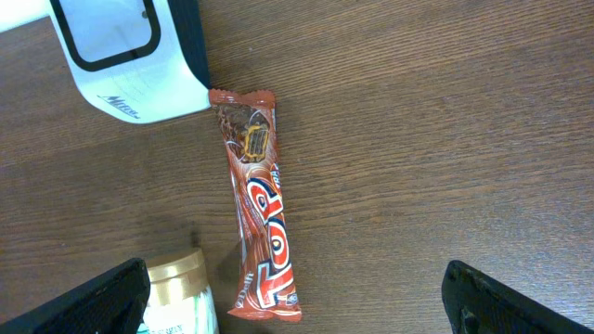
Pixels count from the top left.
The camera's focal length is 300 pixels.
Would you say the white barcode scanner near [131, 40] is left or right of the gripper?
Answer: left
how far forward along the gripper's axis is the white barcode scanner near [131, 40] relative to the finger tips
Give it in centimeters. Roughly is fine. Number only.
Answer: 15
